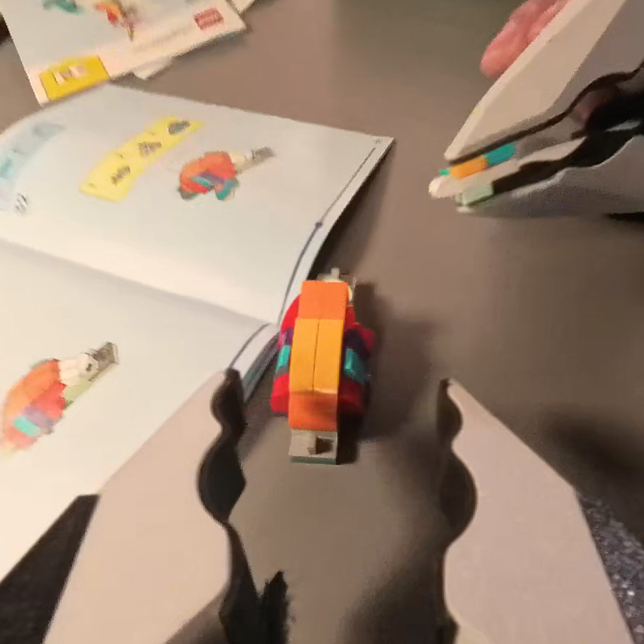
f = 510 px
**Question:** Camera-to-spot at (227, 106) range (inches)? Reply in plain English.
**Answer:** The depth of the spot at (227, 106) is 12 inches.

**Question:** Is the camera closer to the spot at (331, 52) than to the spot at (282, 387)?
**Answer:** no

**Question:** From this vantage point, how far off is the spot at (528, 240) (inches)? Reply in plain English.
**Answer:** From the lens, the spot at (528, 240) is about 9 inches away.

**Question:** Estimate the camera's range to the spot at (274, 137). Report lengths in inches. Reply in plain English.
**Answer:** The distance between the lens and the spot at (274, 137) is 11 inches.

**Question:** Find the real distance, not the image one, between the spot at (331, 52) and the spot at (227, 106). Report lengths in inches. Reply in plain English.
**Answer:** Straight-line distance, the spot at (331, 52) to the spot at (227, 106): 3 inches.

